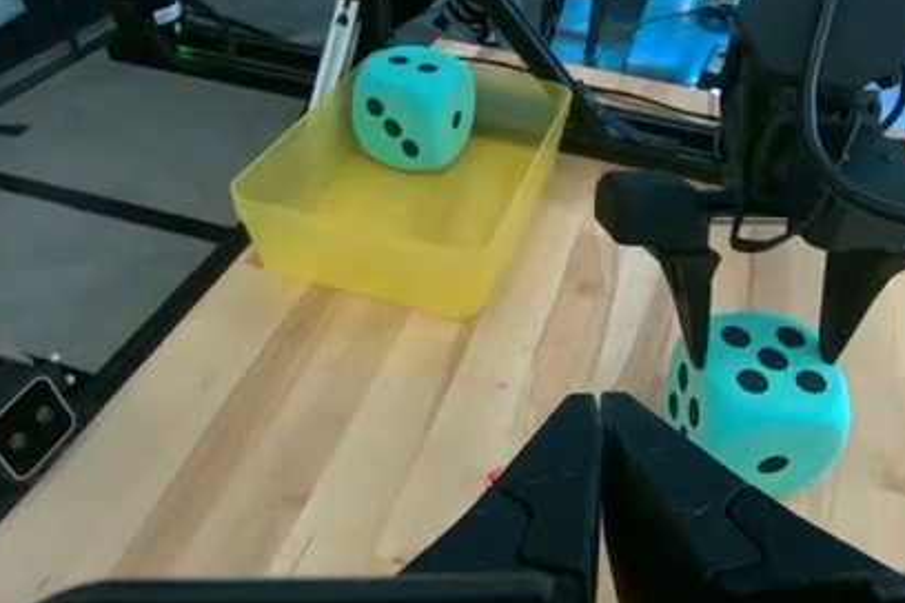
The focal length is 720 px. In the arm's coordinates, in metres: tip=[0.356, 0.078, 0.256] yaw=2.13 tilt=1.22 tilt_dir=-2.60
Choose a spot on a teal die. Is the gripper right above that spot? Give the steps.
Teal die: at (757, 411)
Spot straight below the gripper: below the image
Offset right in the image ≈ 0.106 m
Offset up in the image ≈ 0.175 m
Image right, in the arm's axes = (cos(yaw), sin(yaw)) = (cos(2.13), sin(2.13)) = (-0.531, 0.848)
Image up, in the arm's axes = (-sin(yaw), cos(yaw)) = (-0.848, -0.531)
Move = offset right × image right + offset up × image up = 0.106 × (-0.531, 0.848) + 0.175 × (-0.848, -0.531) = (-0.205, -0.003) m
Target = tip + move = (0.356, 0.078) + (-0.205, -0.003) = (0.151, 0.075) m
Length of the move = √((-0.205)² + (-0.003)²) = 0.205 m
Lined up (within 0.02 m)? 0.205 ≥ 0.02, so no
